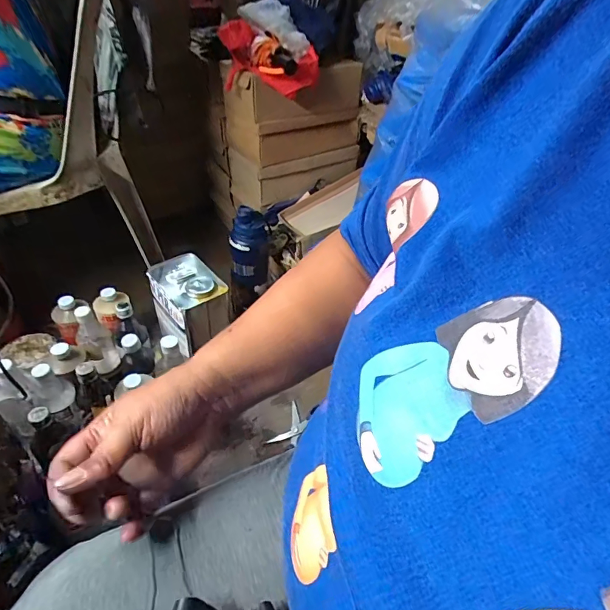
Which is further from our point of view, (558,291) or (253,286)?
(253,286)

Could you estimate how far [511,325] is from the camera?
0.16m

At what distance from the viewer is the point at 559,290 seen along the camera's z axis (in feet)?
0.50

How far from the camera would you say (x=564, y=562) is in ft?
0.40

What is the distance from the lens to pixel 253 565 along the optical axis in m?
0.30

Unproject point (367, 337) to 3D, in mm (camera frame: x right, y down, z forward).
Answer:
(29, 15, 198)

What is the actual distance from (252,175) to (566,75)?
1.06m

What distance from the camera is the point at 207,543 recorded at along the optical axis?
0.30m

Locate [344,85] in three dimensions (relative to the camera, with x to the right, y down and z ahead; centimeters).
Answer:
(9.9, -55.0, 106.7)

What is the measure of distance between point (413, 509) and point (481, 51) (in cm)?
19.8

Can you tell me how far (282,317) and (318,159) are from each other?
89.6 cm

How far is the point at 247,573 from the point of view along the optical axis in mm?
296

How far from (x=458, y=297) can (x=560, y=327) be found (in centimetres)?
4.0

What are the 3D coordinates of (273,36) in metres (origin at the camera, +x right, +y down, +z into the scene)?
(-0.071, -0.606, 0.958)

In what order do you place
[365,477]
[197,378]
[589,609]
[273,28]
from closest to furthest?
[589,609] → [365,477] → [197,378] → [273,28]

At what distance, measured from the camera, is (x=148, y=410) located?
29.6 centimetres

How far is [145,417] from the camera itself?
0.29 meters

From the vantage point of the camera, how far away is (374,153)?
0.87 meters

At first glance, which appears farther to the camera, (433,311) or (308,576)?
(308,576)

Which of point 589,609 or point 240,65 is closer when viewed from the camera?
point 589,609

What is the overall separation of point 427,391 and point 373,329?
0.04 metres

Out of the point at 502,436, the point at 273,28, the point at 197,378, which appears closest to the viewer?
the point at 502,436

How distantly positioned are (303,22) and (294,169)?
1.078 feet
